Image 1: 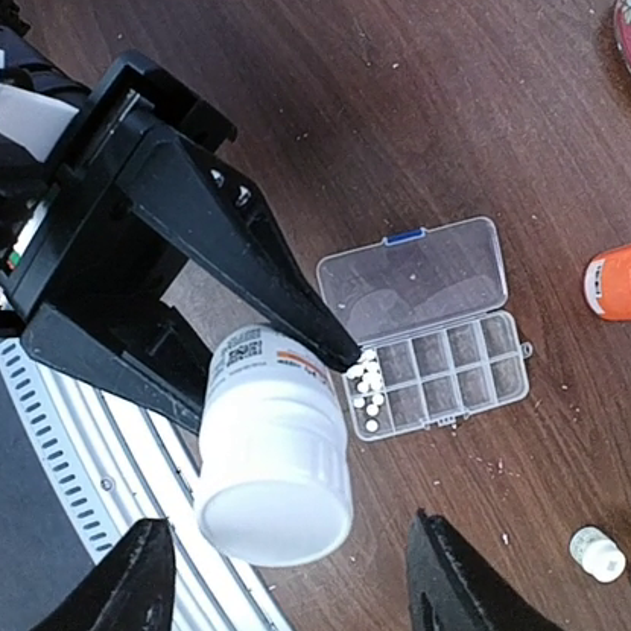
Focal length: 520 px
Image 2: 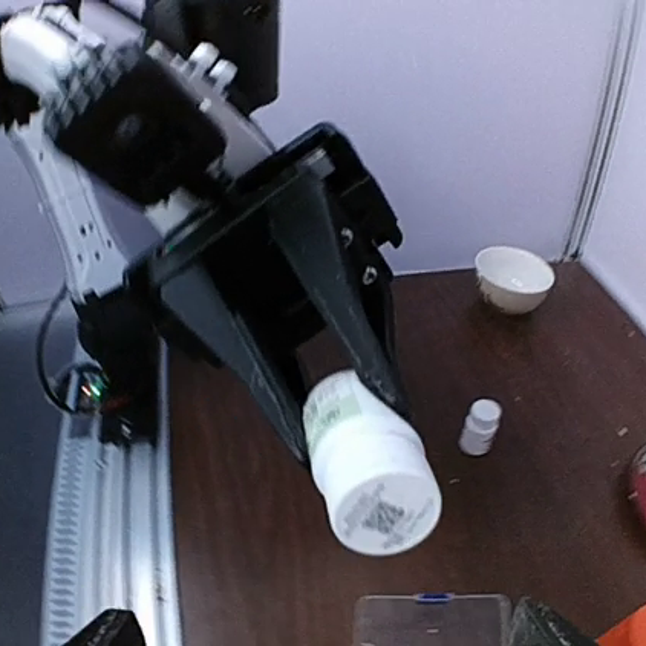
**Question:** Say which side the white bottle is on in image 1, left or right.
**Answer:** Right.

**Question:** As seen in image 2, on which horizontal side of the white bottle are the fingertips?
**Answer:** Left.

